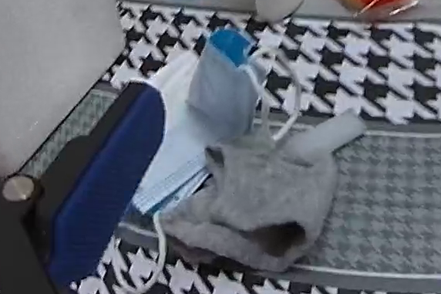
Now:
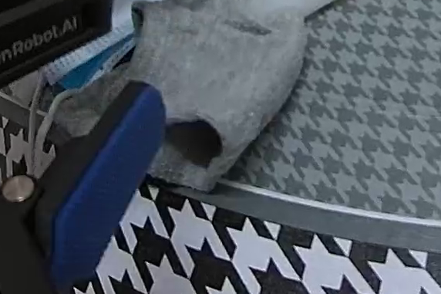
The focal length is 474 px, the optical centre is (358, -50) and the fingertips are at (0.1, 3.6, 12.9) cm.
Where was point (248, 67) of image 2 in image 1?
[310, 188]
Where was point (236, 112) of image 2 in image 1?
[311, 217]
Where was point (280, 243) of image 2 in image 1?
out of view
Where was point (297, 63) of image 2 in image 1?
[333, 185]
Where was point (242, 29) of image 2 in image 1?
[296, 164]
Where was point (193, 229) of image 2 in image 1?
out of view
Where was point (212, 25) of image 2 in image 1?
[275, 161]
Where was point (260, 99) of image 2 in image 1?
[322, 208]
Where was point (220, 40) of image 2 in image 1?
[284, 171]
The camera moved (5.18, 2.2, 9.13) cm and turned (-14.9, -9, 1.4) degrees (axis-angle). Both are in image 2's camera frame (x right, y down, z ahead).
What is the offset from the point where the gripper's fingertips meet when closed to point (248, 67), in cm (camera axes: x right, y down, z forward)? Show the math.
Same point in image 1: (310, 188)
Lens distortion: large, but it has little effect on this depth
Without the rotation = (310, 188) rotated by (14.9, 9, -1.4) degrees = (390, 48)
Parallax in x = 390 − 248 = 142 px
Pixels from centre = 390 − 358 = 32 px
Depth = (focal length × move right − pixels from centre × move ahead) ÷ parallax = (474 × 5.18 − 32 × 9.13) ÷ 142 = (2455.32 − 292.16) ÷ 142 = 2163.16 ÷ 142 = 15.2 cm
Right of the camera ≈ -3.7 cm
Down from the camera ≈ 3.9 cm
From the fingertips = (right, down, depth) − fingertips = (-3.7, 3.9, 15.2) − (0.1, 3.6, 12.9) = (-3.8, 0.3, 2.3) cm
Between the fingers? no
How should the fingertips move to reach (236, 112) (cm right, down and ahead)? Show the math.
Same point in image 1: (311, 217)
Lens distortion: large, but it has little effect on this depth
Without the rotation = (311, 217) rotated by (14.9, 9, -1.4) degrees = (391, 72)
Parallax in x = 391 − 236 = 155 px
Pixels from centre = 391 − 358 = 33 px
Depth = (focal length × move right − pixels from centre × move ahead) ÷ parallax = (474 × 5.18 − 33 × 9.13) ÷ 155 = (2455.32 − 301.29) ÷ 155 = 2154.03 ÷ 155 = 13.9 cm
Right of the camera ≈ -3.9 cm
Down from the camera ≈ 5.1 cm
From the fingertips = (right, down, depth) − fingertips = (-3.9, 5.1, 13.9) − (0.1, 3.6, 12.9) = (-4.0, 1.5, 1.0) cm
Between the fingers? maybe
